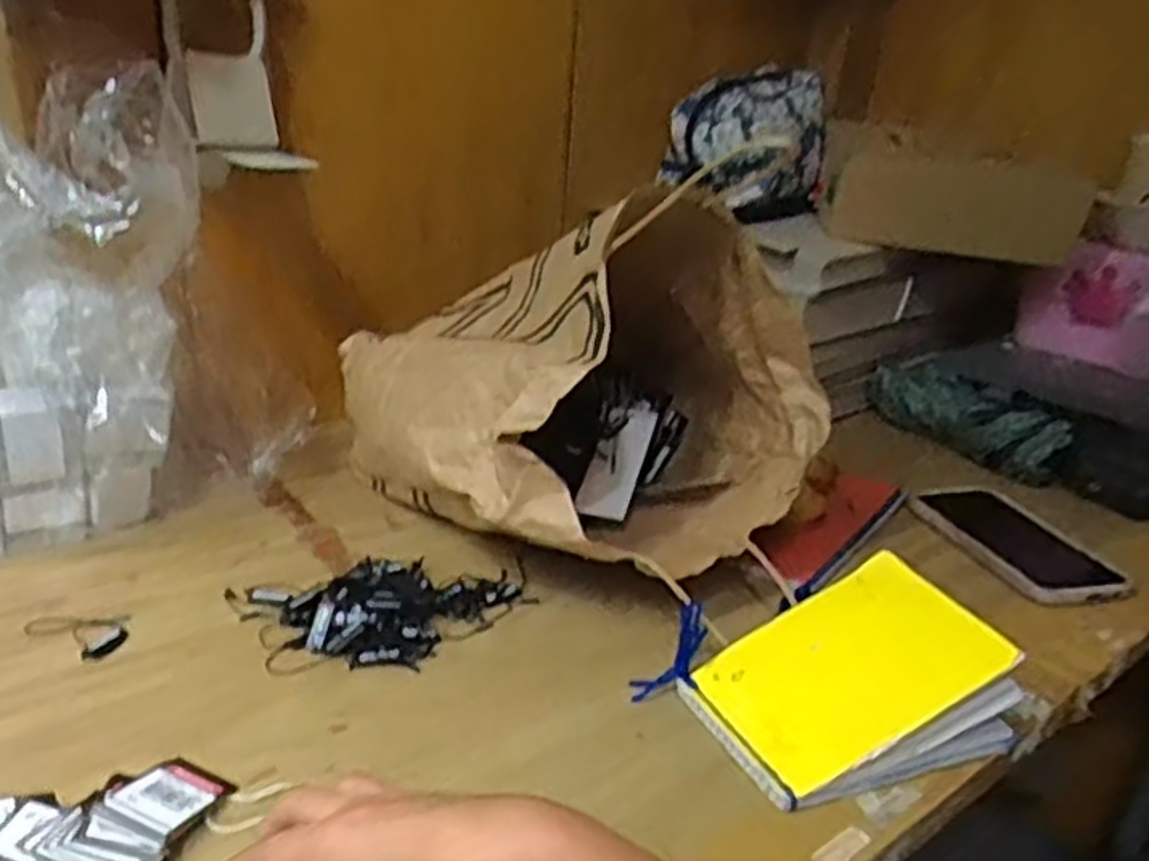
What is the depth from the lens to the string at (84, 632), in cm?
56.0
